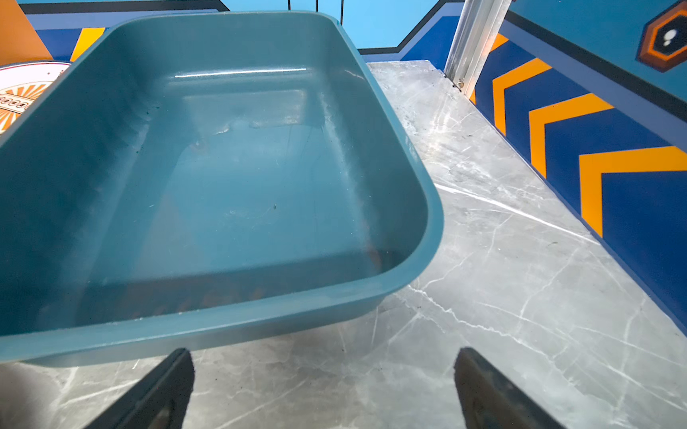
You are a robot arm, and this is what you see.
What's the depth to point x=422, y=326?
It's roughly 17.6 centimetres from the lens.
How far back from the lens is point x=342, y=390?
Maybe 15.0 centimetres.
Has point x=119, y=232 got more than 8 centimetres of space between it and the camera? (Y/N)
Y
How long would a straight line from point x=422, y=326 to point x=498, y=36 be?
Just about 40.4 centimetres.
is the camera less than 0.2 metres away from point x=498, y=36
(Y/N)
N
